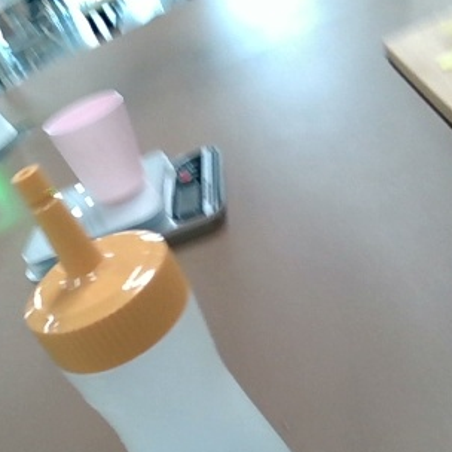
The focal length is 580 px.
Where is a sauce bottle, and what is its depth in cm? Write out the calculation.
Pixel: (158, 412)
Edges: (97, 411), (211, 341)
Apparent span = sqrt((211 - 97)^2 + (411 - 341)^2) = 134 px
True span ≈ 4.6 cm
Distance from the camera = focal length * true span / apparent span = 580 * 4.6 / 134 = 19.9 cm
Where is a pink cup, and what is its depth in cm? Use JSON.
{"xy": [94, 140], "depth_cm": 50.8}
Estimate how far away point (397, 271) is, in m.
0.368
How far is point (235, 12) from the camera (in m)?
1.154
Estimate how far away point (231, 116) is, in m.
0.709
